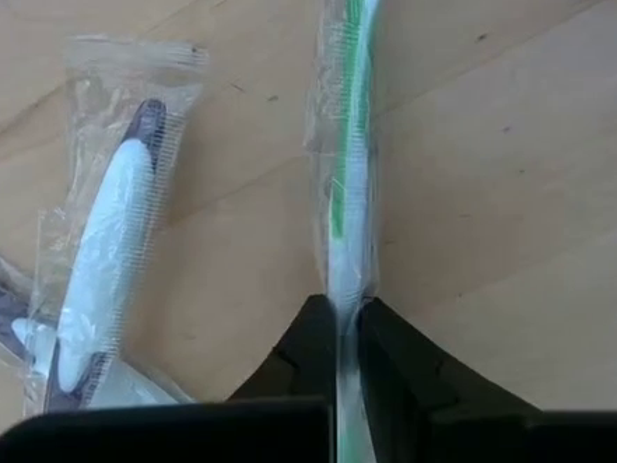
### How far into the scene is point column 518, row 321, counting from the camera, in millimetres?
about 104 millimetres

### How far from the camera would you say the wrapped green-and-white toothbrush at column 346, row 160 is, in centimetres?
about 10.3 centimetres

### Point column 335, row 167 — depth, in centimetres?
about 10.5 centimetres

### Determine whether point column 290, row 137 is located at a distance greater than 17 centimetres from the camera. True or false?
false

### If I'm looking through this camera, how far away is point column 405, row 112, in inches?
about 4.1 inches

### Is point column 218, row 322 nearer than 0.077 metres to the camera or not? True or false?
false

